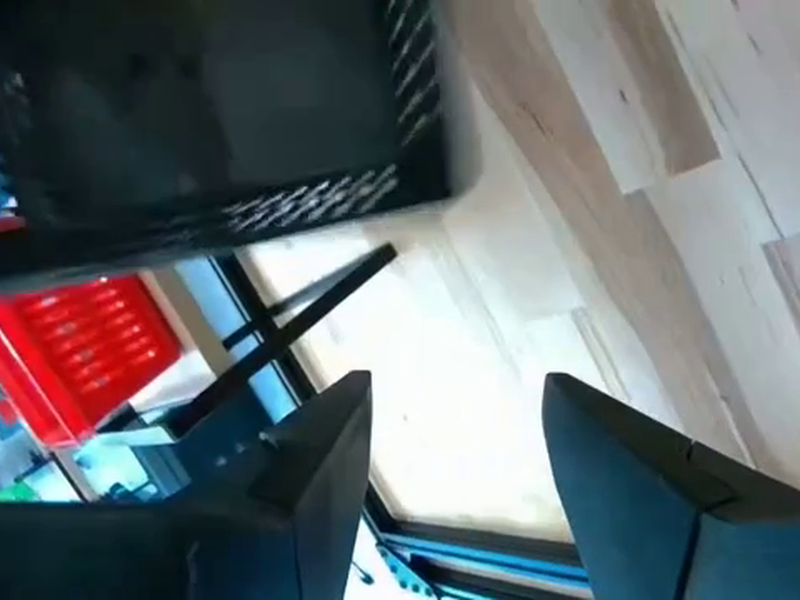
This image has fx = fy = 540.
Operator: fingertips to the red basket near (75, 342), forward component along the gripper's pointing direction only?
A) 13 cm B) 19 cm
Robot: A
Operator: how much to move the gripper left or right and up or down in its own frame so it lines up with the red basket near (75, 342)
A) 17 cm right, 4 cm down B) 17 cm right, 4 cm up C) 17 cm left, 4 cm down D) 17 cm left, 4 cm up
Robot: C
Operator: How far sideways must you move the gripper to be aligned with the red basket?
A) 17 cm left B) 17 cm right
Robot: A
